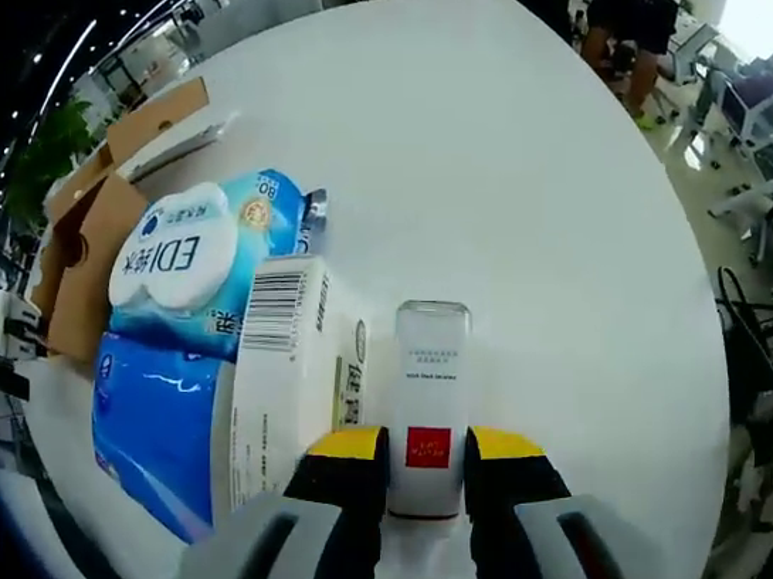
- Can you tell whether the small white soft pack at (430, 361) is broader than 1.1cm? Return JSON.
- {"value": true}
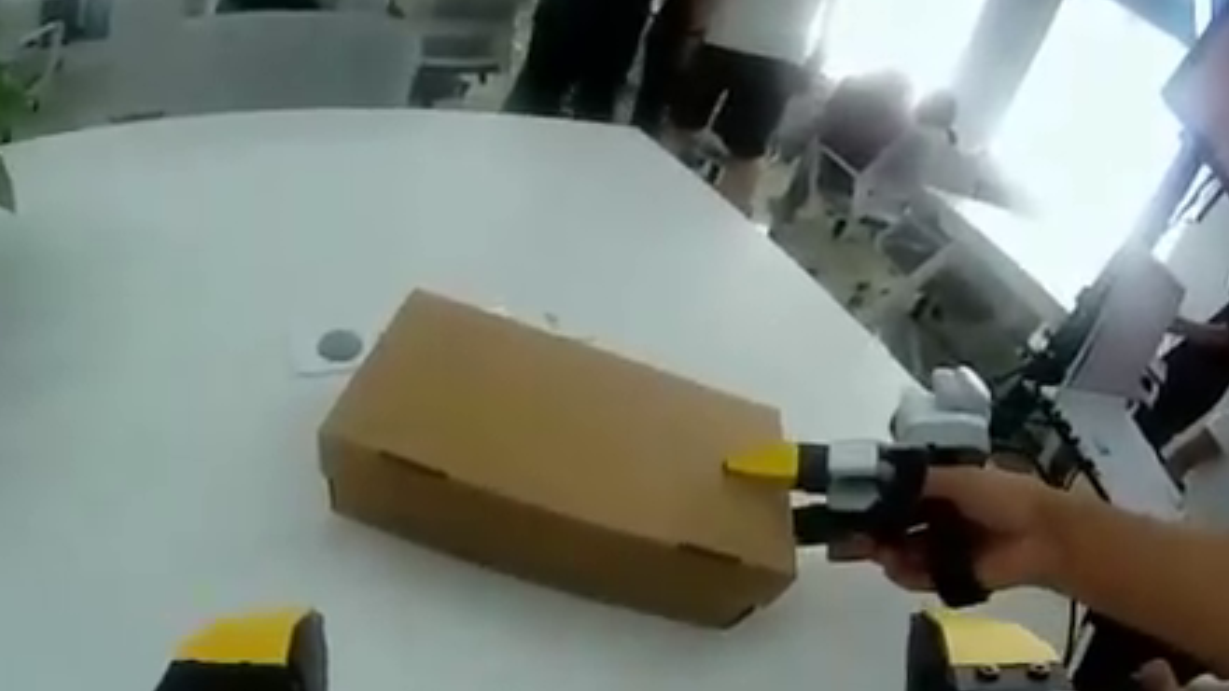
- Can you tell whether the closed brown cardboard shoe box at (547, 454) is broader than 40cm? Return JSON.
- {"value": false}
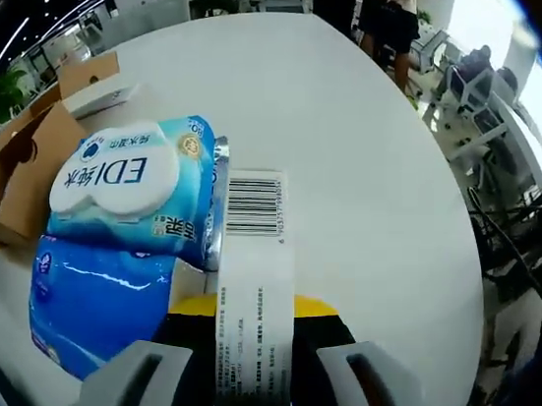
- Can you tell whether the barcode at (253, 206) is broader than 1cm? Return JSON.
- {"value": true}
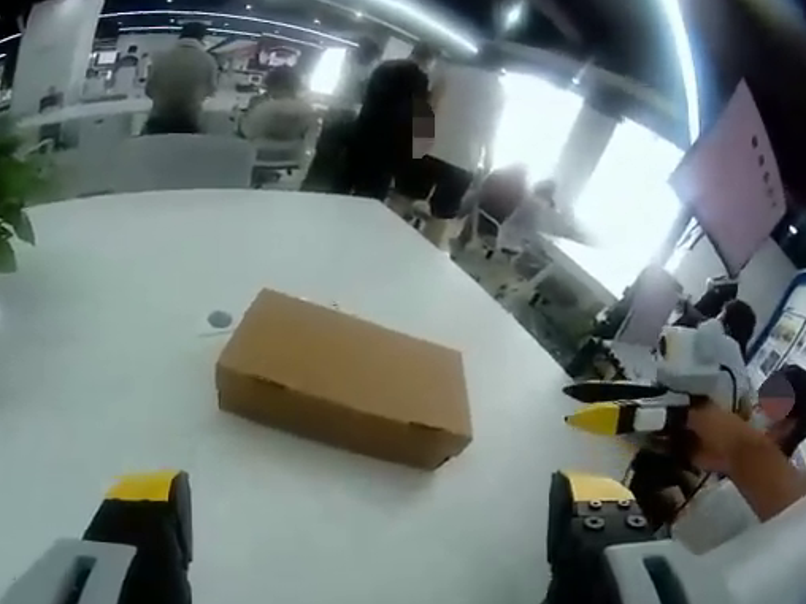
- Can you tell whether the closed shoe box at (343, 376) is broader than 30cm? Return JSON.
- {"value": false}
